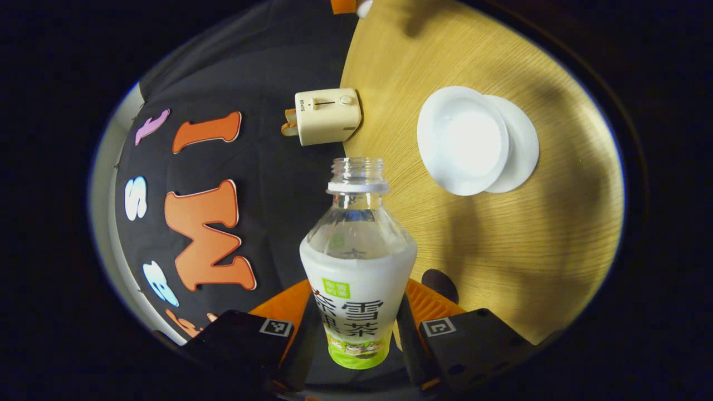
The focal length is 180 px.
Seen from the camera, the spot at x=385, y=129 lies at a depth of 28.5 centimetres.
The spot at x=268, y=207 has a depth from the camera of 48.3 centimetres.
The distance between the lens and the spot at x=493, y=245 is 13.0 centimetres.
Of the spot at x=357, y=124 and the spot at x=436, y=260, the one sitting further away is the spot at x=357, y=124.
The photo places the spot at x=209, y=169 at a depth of 41.9 centimetres.
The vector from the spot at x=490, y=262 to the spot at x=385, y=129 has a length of 27.7 centimetres.
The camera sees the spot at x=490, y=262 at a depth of 13.5 centimetres.
